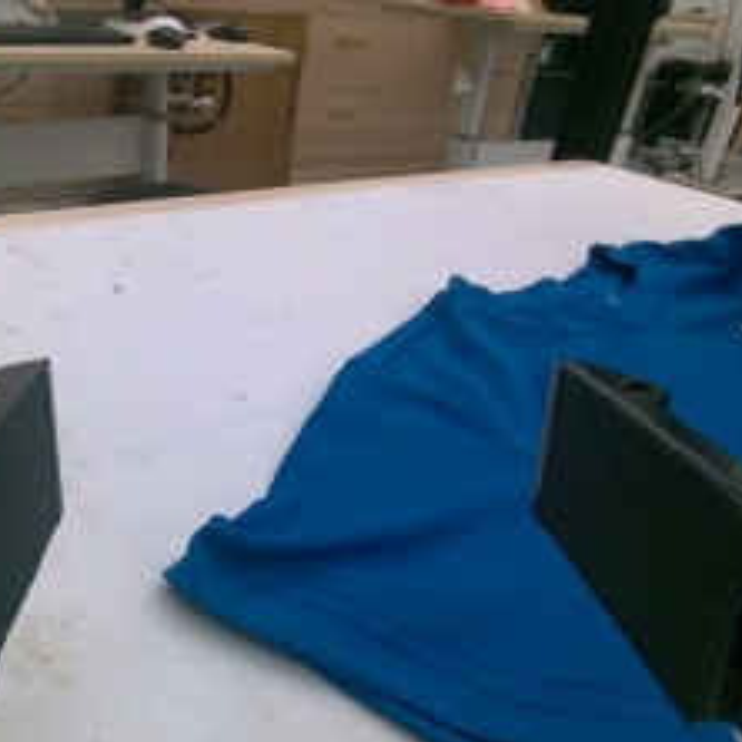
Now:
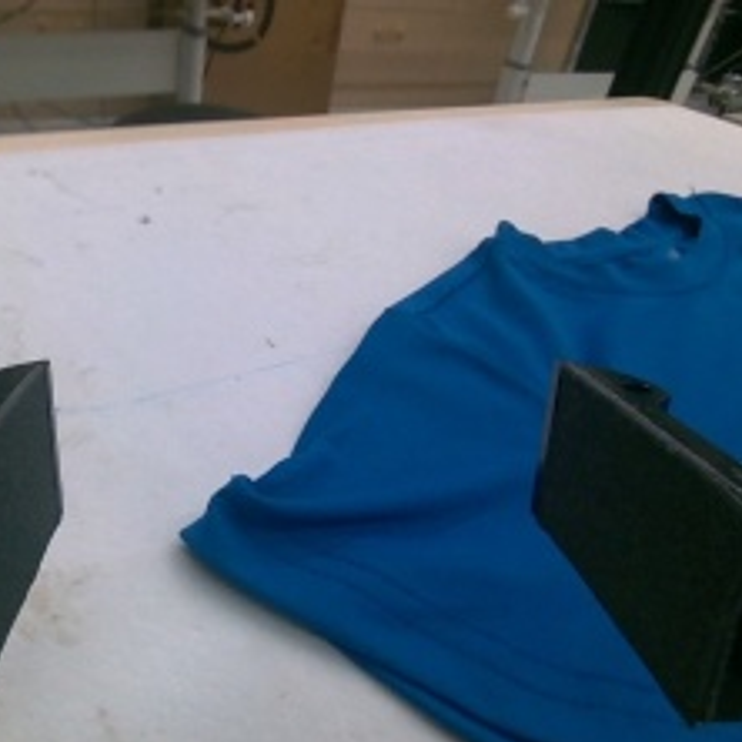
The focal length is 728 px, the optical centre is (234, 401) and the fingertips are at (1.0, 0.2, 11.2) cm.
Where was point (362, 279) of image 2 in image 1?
[325, 333]
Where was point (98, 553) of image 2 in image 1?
[85, 596]
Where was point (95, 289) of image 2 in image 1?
[72, 353]
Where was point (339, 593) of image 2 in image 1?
[317, 620]
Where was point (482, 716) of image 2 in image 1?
[459, 728]
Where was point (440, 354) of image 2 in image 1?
[402, 398]
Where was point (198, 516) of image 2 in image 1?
[180, 556]
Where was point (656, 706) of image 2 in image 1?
[624, 708]
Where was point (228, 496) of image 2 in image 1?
[208, 534]
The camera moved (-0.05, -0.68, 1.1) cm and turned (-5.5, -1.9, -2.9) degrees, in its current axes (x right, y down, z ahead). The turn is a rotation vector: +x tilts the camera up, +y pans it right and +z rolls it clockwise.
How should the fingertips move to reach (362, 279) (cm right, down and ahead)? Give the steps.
Same point in image 1: (325, 333)
Lens distortion: small
Without the rotation = (325, 333) rotated by (5.5, 1.9, 2.9) degrees = (356, 267)
Disparity in y = 267 − 279 = -12 px
Pixels from centre = 267 − 401 = -134 px
Depth = (focal length × move down − pixels from centre × move ahead) ÷ disparity = (728 × (-0.68) − (-134) × 1.1) ÷ (-12) = (-495.04 − (-147.4)) ÷ (-12) = -347.64 ÷ (-12) = 29.0 cm
Right of the camera = (x − centre x) × depth ÷ focal length = (362 − 234) × 29.0 ÷ 728 = 5.1 cm
Down from the camera = (y − centre y) × depth ÷ focal length = (279 − 401) × 29.0 ÷ 728 = -4.9 cm
From the fingertips = (right, down, depth) − fingertips = (5.1, -4.9, 29.0) − (1.0, 0.2, 11.2) = (4.1, -5.1, 17.8) cm
Would the fingertips close on that exact spot? no
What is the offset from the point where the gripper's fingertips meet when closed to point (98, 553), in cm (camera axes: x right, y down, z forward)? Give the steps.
Same point in image 1: (85, 596)
Lens distortion: small
Without the rotation = (85, 596) rotated by (5.5, 1.9, 2.9) degrees = (105, 515)
Disparity in y = 515 − 553 = -38 px
Pixels from centre = 515 − 401 = 114 px
Depth = (focal length × move down − pixels from centre × move ahead) ÷ disparity = (728 × (-0.68) − 114 × 1.1) ÷ (-38) = (-495.04 − 125.4) ÷ (-38) = -620.44 ÷ (-38) = 16.3 cm
Right of the camera = (x − centre x) × depth ÷ focal length = (98 − 234) × 16.3 ÷ 728 = -3.0 cm
Down from the camera = (y − centre y) × depth ÷ focal length = (553 − 401) × 16.3 ÷ 728 = 3.4 cm
From the fingertips = (right, down, depth) − fingertips = (-3.0, 3.4, 16.3) − (1.0, 0.2, 11.2) = (-4.0, 3.2, 5.1) cm
Would the fingertips close on that exact spot? no
